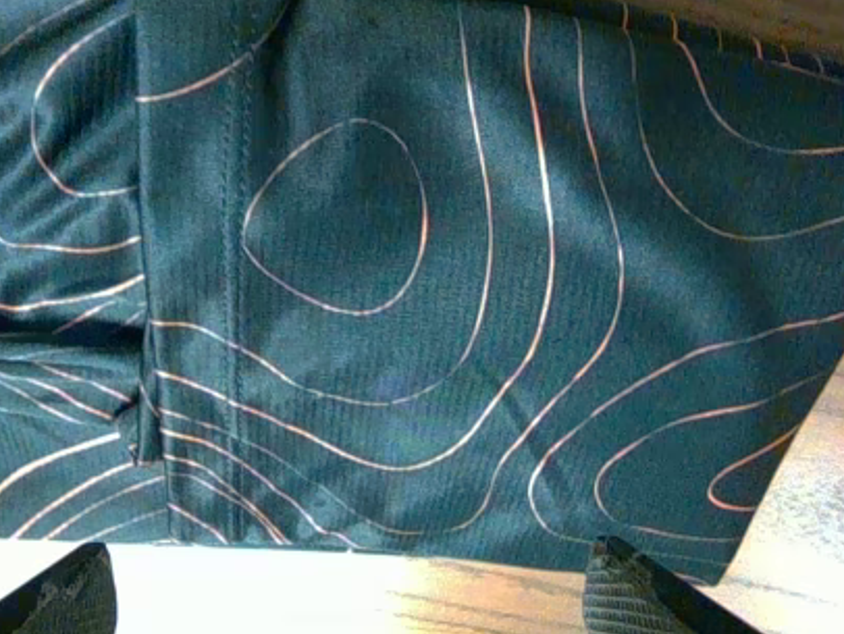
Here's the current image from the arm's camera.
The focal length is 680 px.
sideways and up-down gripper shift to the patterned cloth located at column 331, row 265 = 0cm left, then 2cm up
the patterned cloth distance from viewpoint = 16cm
